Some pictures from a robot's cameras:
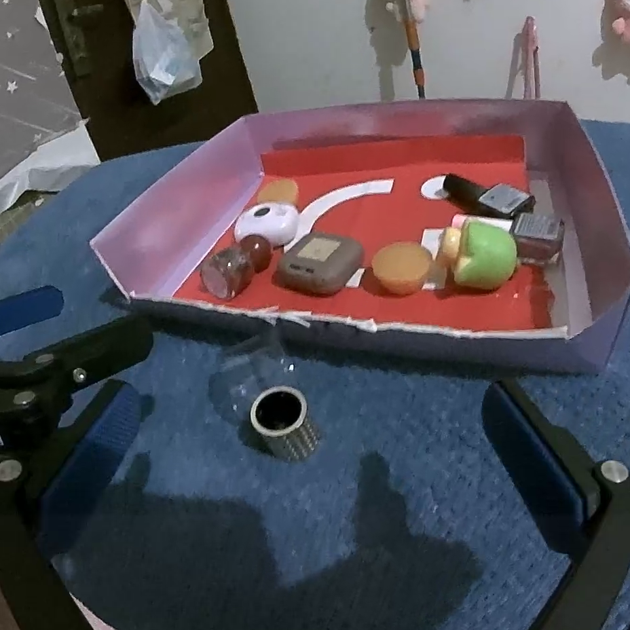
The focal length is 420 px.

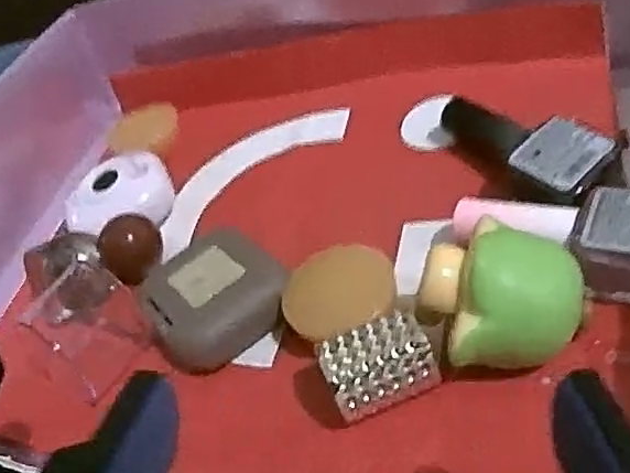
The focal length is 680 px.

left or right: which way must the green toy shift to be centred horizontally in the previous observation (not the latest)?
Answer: Left
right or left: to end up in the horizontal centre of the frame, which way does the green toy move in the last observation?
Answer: Left
